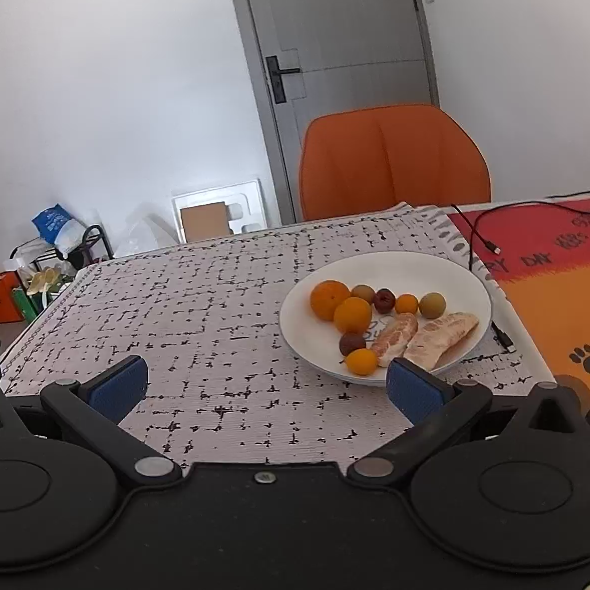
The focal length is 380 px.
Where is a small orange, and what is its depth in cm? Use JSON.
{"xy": [328, 294], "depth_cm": 37.3}
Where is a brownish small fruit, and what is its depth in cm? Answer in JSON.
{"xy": [383, 299], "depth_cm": 37.5}
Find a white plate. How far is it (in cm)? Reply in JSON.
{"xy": [417, 274], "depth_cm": 39.6}
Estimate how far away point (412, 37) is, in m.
1.441
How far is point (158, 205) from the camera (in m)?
1.941
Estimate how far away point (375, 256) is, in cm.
42.5
